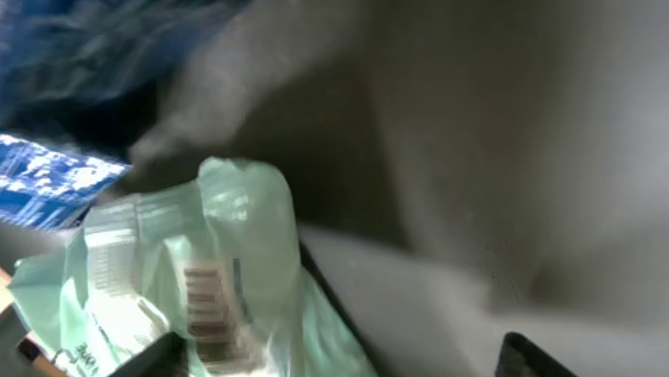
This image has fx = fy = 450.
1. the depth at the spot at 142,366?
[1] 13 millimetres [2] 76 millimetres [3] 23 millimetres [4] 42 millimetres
[2]
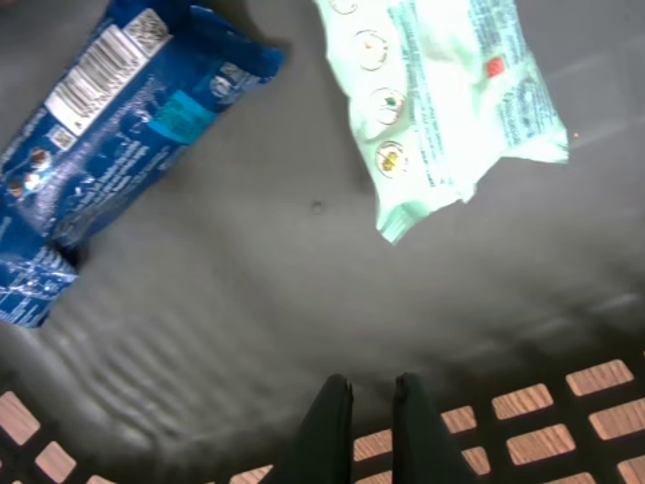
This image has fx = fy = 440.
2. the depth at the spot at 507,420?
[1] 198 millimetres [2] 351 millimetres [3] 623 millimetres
[1]
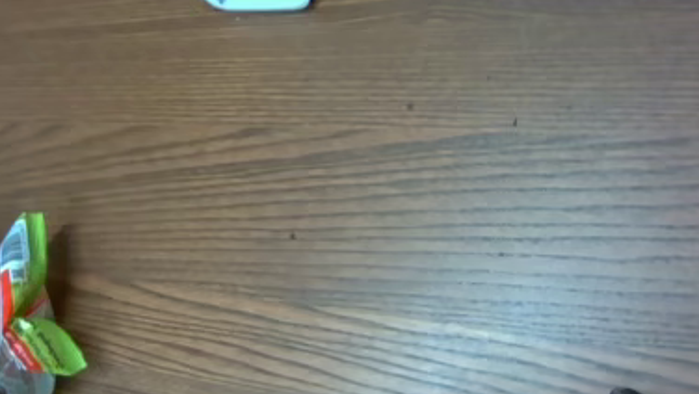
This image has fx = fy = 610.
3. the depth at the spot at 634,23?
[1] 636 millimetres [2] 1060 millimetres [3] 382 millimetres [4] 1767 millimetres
[3]
